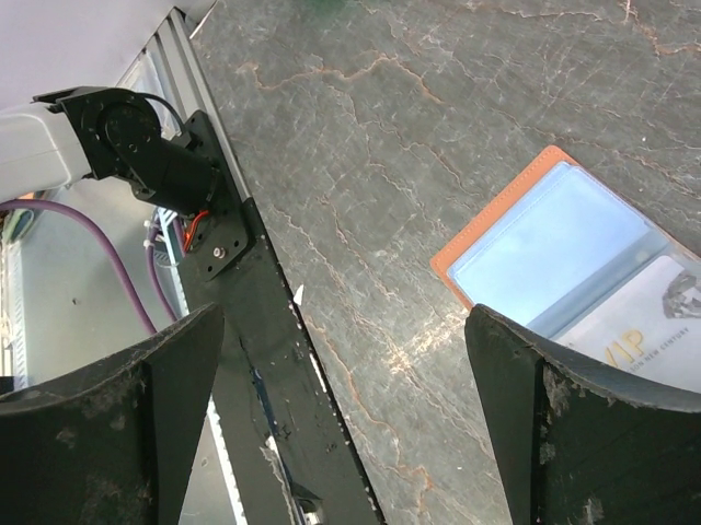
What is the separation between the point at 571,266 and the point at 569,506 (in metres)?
0.174

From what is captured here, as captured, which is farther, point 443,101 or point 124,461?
point 443,101

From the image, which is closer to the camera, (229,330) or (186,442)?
(186,442)

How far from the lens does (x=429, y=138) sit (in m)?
0.311

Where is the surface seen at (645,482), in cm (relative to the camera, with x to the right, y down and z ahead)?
(4.4, 3.2, 6.3)

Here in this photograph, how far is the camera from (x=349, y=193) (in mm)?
343

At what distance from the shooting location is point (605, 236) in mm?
225

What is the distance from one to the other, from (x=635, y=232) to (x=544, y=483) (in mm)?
176

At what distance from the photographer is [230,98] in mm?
463

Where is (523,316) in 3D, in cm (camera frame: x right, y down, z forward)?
(9.8, 3.0, 24.1)

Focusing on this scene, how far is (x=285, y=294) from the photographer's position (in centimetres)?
36.0

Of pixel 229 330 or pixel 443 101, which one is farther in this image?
pixel 229 330

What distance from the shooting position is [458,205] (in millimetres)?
288

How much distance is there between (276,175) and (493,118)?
198 millimetres

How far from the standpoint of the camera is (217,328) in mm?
146

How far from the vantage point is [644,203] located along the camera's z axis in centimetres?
22.8

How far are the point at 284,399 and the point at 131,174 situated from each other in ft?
0.731
